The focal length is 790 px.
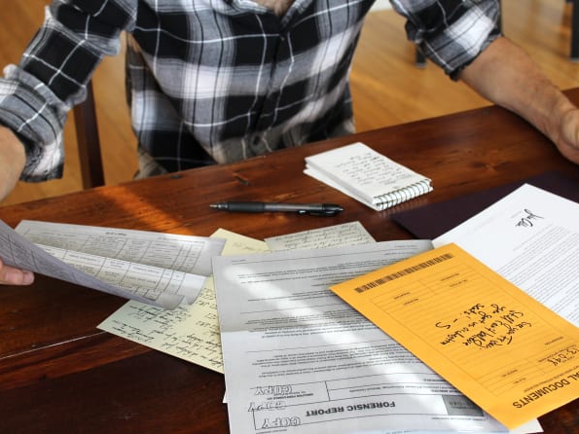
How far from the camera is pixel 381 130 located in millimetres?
1201

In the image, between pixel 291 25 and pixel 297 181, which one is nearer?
pixel 297 181

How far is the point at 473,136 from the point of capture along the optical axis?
119 cm

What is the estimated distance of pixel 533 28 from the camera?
147 inches

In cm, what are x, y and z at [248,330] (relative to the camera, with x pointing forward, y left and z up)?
(77, 4, -11)

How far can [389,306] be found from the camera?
2.59 feet

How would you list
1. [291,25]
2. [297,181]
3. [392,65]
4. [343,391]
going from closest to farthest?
[343,391] → [297,181] → [291,25] → [392,65]

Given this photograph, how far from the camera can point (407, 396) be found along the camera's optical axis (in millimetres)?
687

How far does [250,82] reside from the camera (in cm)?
132

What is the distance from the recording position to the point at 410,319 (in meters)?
0.77

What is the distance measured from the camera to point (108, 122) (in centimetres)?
293

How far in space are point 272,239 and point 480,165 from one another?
0.35 metres

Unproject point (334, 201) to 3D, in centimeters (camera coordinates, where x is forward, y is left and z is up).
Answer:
(101, -6, 2)

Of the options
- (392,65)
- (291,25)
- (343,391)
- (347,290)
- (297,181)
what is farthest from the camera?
(392,65)

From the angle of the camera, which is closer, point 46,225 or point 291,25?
point 46,225

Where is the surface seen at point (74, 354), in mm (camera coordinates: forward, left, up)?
(746, 205, -131)

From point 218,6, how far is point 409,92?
201 cm

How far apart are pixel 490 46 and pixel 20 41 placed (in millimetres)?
2775

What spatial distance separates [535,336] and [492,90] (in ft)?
2.17

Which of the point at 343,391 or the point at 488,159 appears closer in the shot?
the point at 343,391

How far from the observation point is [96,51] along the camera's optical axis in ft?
3.83

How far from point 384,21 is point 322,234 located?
10.5 feet

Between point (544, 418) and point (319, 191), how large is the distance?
451 mm
